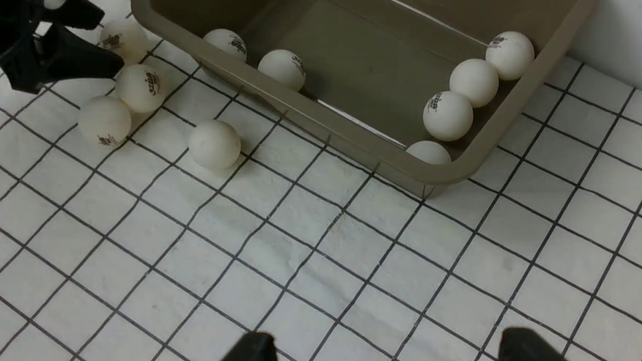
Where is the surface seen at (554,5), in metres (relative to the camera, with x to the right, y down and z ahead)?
(0.188, -0.141, 0.532)

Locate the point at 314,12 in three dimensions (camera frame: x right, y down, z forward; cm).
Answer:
(-0.5, -15.8, 63.8)

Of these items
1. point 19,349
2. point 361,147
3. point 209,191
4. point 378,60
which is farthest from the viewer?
point 378,60

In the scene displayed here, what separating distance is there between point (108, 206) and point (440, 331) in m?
0.283

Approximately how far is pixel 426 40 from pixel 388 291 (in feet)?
0.807

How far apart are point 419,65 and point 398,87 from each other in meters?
0.031

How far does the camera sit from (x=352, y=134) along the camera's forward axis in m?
0.456

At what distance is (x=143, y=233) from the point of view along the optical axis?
53.5cm

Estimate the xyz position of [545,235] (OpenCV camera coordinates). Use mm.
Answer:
(173, 42, 502)

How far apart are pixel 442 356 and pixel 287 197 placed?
17.7 centimetres

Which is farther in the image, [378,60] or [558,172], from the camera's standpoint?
[378,60]

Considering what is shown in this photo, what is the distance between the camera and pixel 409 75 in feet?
1.931

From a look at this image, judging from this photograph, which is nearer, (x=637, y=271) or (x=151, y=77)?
(x=637, y=271)

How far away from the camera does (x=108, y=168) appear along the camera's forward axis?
1.872 ft

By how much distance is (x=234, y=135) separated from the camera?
1.779ft

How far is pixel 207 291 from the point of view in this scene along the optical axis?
1.654 feet

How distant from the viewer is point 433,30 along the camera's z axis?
2.014 ft

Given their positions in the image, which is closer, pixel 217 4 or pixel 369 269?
pixel 369 269

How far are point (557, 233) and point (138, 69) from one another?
367 millimetres

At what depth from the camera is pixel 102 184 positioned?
1.847ft

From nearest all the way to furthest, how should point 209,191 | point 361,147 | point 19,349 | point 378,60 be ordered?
1. point 361,147
2. point 19,349
3. point 209,191
4. point 378,60

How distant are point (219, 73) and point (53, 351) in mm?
259

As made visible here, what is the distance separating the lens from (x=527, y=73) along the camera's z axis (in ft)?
1.546
